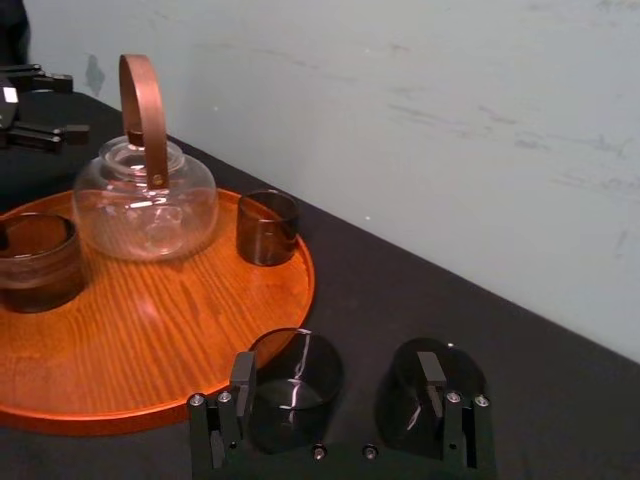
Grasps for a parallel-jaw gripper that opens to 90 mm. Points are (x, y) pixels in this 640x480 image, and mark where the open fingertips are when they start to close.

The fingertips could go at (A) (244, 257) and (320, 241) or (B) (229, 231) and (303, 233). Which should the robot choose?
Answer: B

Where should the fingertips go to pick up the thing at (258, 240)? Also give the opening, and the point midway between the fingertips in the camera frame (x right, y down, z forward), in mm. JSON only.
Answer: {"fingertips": [[227, 225], [306, 232]], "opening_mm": 86, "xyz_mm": [-60, -19, 429]}

